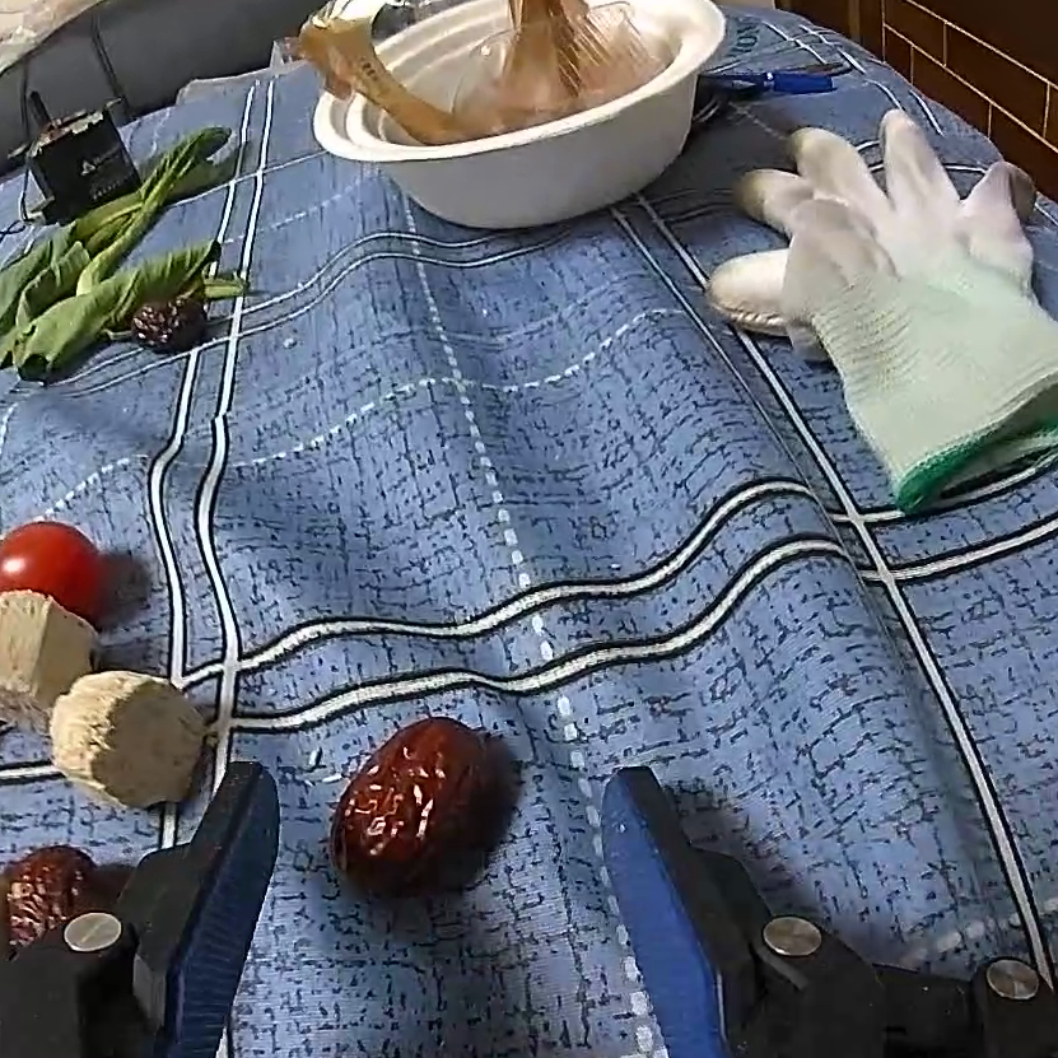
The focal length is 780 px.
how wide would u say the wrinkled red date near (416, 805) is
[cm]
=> 2.7 cm.
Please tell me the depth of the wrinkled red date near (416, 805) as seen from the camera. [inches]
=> 4.7 in.
